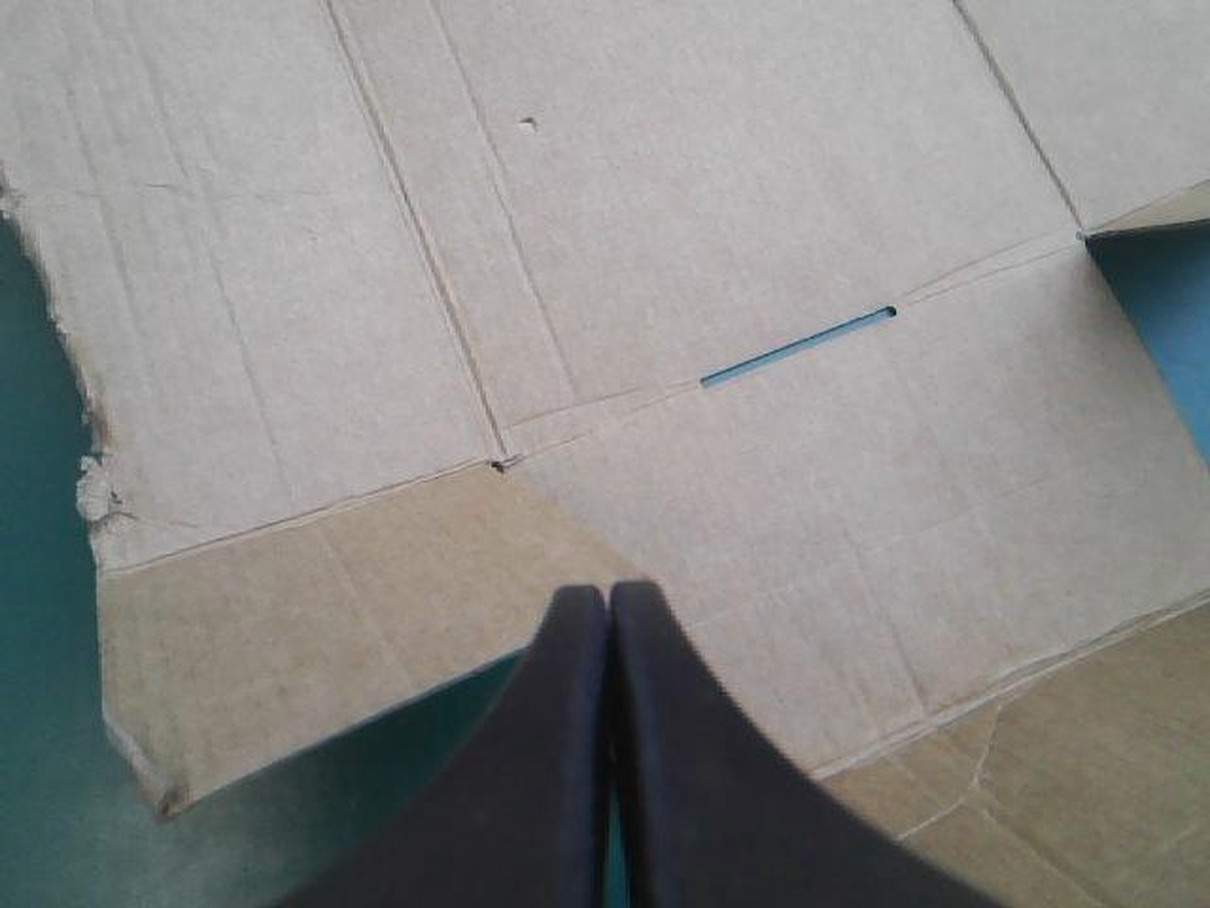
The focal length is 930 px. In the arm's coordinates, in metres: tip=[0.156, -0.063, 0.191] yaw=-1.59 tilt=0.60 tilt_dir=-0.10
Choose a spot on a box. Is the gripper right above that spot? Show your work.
Box: at (570, 341)
Where the gripper would land: (580, 641)
Error right in the picture ~ -0.002 m
Error up in the picture ~ 0.080 m
Picture right, in the arm's axes = (cos(yaw), sin(yaw)) = (cos(-1.59), sin(-1.59)) = (-0.019, -1.000)
Picture up, in the arm's axes = (-sin(yaw), cos(yaw)) = (1.000, -0.019)
Move = error right * picture right + error up * picture up = -0.002 * (-0.019, -1.000) + 0.080 * (1.000, -0.019) = (0.080, 0.000) m
Goal = tip + move = (0.156, -0.063) + (0.080, 0.000) = (0.236, -0.063) m
Length of the move = sqrt(0.080**2 + 0.000**2) = 0.080 m
Lined up (within 0.02 m)? 0.080 >= 0.02, so no
